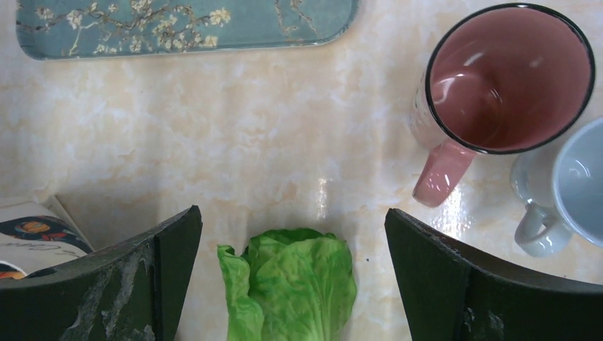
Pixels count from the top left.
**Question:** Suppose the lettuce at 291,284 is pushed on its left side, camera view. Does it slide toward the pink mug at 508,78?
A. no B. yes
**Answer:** B

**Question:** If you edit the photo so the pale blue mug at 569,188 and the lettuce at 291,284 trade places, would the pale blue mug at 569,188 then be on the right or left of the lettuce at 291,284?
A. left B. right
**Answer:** A

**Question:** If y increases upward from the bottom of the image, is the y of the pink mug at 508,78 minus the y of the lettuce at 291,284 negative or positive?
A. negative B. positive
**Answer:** B

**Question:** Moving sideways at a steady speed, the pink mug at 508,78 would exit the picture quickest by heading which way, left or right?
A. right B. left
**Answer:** A

